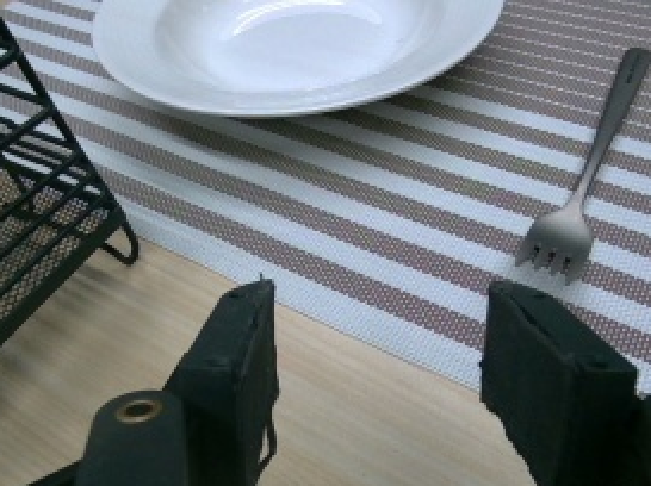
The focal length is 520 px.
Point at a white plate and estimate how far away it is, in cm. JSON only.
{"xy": [237, 58], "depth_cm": 28.8}
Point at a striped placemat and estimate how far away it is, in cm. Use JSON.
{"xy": [368, 203], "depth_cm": 22.3}
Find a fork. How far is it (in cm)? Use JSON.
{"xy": [556, 246], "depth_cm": 19.8}
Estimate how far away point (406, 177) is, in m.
0.23
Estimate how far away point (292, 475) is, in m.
0.16
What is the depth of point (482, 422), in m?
0.16
